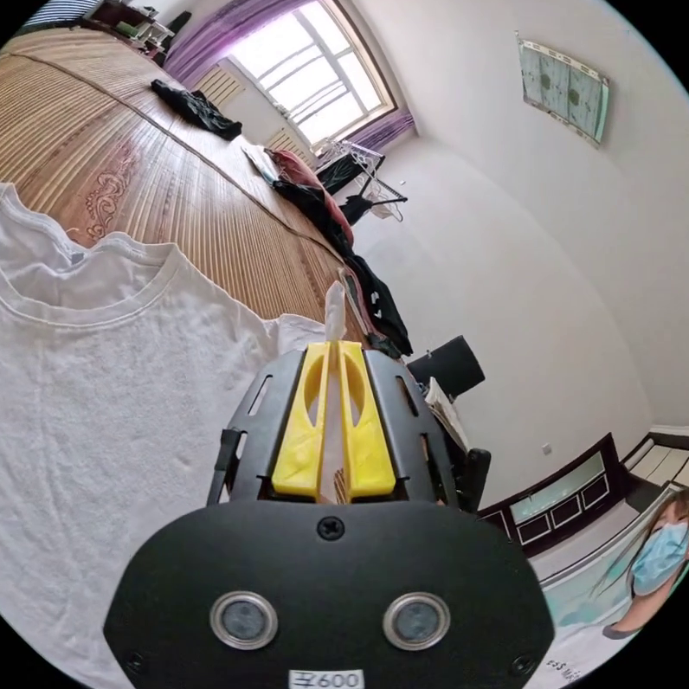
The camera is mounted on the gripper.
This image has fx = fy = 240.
Need depth of the surface at (412, 224) from the camera.

2.84 m

Is the surface at (518, 236) located more distant from the camera compared to the surface at (454, 199)?

no

camera-to-surface at (442, 213) minus camera-to-surface at (362, 202)?

0.58 m

What's the spatial distance between the surface at (263, 129) and the surface at (518, 236)?

3.44 m

Based on this photo, what's the distance between the surface at (442, 213) and the surface at (454, 199)?

0.29 m

What depth would a depth sensor at the camera report for the surface at (263, 129)?

2.28 m

For the log: distance between the surface at (412, 224) and the surface at (362, 202)?

1.00 m

Is the surface at (286, 147) more distant from the camera than 1 m?

yes

